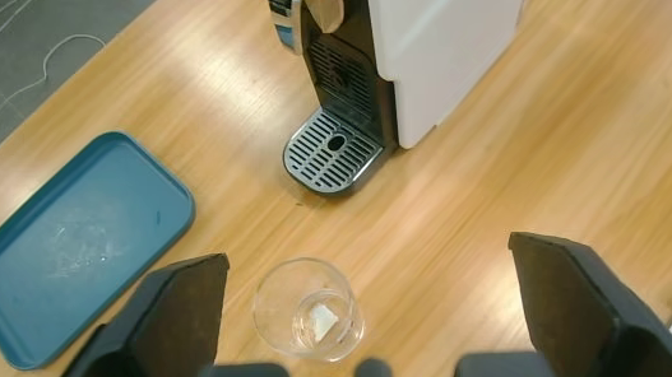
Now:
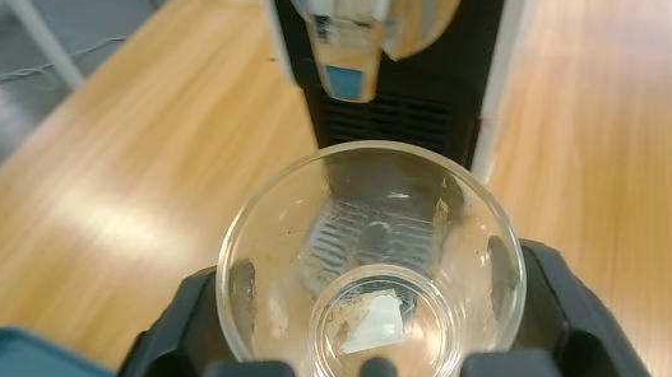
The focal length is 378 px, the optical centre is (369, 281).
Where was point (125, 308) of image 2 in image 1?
[187, 142]
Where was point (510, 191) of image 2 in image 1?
[452, 135]
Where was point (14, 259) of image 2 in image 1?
[132, 91]
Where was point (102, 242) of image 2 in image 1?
[184, 95]
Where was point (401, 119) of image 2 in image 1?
[345, 65]
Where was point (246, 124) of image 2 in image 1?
hidden
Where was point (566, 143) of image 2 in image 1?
[516, 109]
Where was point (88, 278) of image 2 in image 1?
[171, 116]
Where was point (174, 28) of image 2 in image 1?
out of view
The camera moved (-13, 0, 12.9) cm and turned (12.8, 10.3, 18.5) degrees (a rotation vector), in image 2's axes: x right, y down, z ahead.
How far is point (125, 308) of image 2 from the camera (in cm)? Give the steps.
Match in image 1: (187, 142)
Lens distortion: small
Corrected for the turn = (187, 142) rotated by (-12.8, -10.3, -18.5) degrees = (80, 300)
Parallax in x = 80 - 125 = -45 px
Pixels from centre = 80 - 369 = -289 px
Depth = (focal length · move right - pixels from centre · move ahead) / parallax = (378 · (-13) - (-289) · 12.9) / (-45) = (-4914 - (-3728.1)) / (-45) = -1185.9 / (-45) = 26.4 cm
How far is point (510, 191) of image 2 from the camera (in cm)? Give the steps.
Match in image 1: (452, 135)
Lens distortion: small
Corrected for the turn = (452, 135) rotated by (-12.8, -10.3, -18.5) degrees = (347, 219)
Parallax in x = 347 - 510 = -163 px
Pixels from centre = 347 - 369 = -22 px
Depth = (focal length · move right - pixels from centre · move ahead) / parallax = (378 · (-13) - (-22) · 12.9) / (-163) = (-4914 - (-283.8)) / (-163) = -4630.2 / (-163) = 28.4 cm
